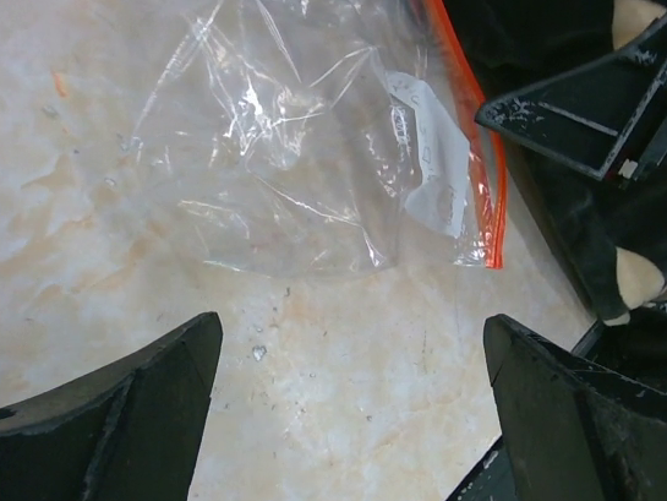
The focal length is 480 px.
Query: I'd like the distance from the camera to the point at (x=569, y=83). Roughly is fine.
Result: approx. 0.25m
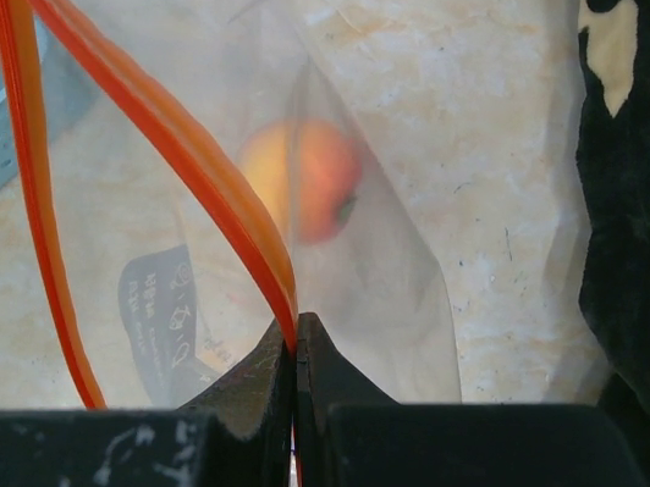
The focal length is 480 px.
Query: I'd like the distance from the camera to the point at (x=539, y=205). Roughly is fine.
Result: approx. 0.37m
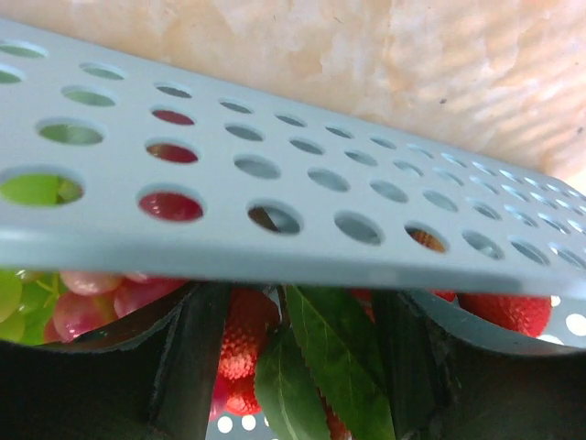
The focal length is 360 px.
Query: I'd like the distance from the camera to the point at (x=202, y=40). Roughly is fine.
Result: approx. 0.10m
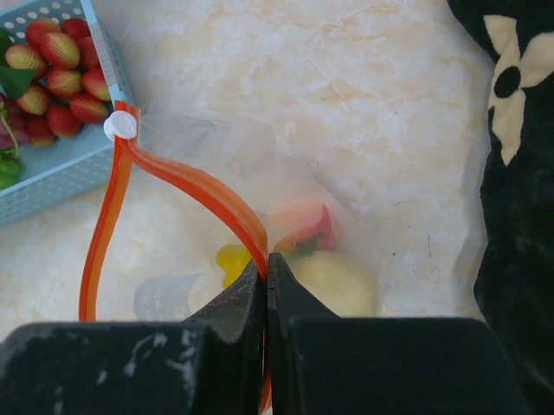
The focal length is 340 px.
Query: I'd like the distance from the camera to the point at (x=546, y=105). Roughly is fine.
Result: approx. 0.28m
